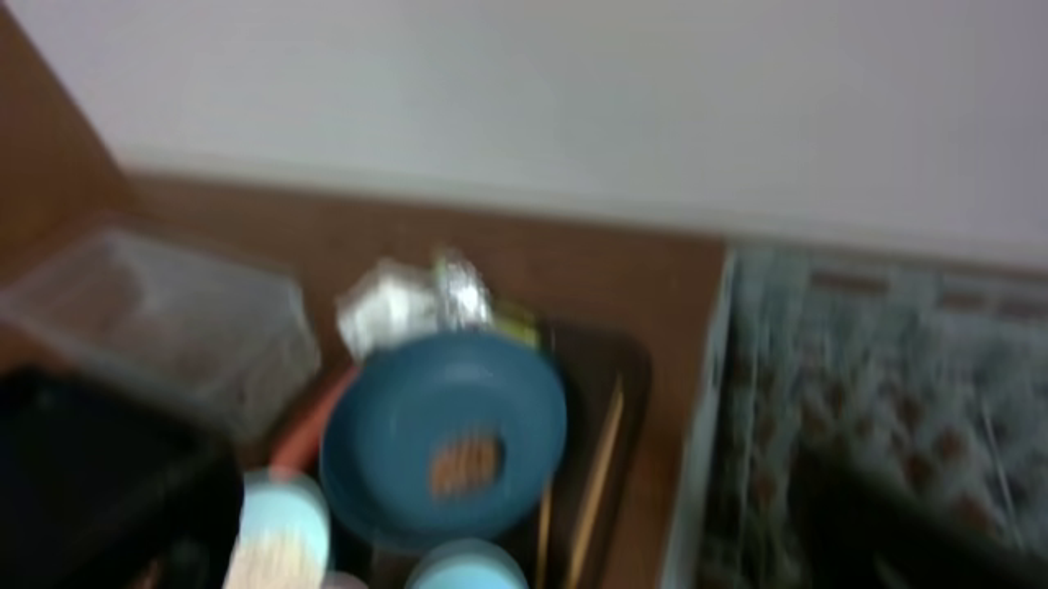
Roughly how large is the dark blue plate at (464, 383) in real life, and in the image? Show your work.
Real span: about 19.7 cm
Edges: (321, 464), (565, 416)
Apparent span = sqrt((565 - 321)^2 + (464 - 416)^2) = 249 px
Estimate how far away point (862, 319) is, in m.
0.474
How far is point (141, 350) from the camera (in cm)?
58.6
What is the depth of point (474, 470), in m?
0.423
